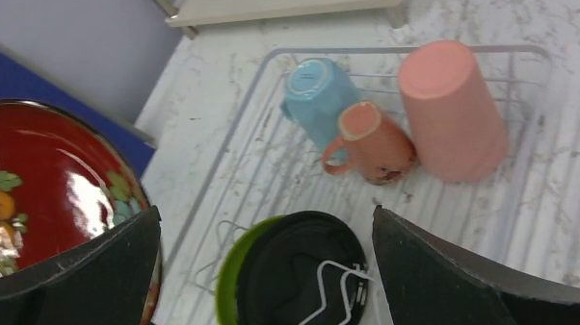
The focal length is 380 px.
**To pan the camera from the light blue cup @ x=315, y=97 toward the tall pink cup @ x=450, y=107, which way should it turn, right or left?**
right

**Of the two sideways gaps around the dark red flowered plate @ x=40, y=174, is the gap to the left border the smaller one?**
yes

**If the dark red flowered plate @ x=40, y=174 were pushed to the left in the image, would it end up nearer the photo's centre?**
no

